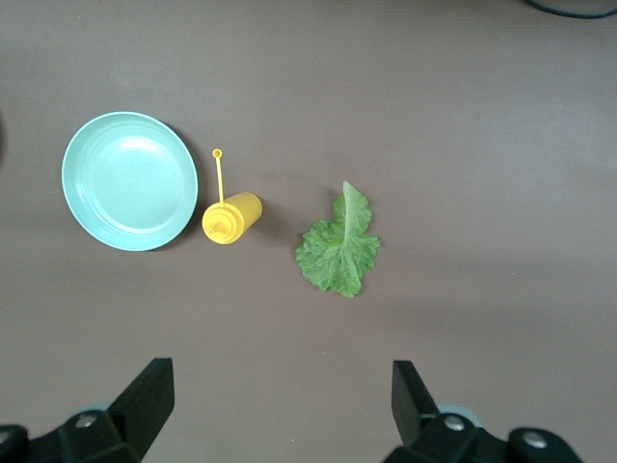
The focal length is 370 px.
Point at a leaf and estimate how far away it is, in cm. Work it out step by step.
Position in the image: (337, 253)
Opposite edges: (315, 284), (370, 212)
Span in pixels = √((370 − 315)² + (284 − 212)²) = 91 px
True span ≈ 14.0 cm
Depth = focal length × true span ÷ span in pixels = 370 × 14.0 ÷ 91 = 56.9 cm
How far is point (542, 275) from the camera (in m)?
0.561
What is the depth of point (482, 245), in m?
0.556
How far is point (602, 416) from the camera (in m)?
0.601
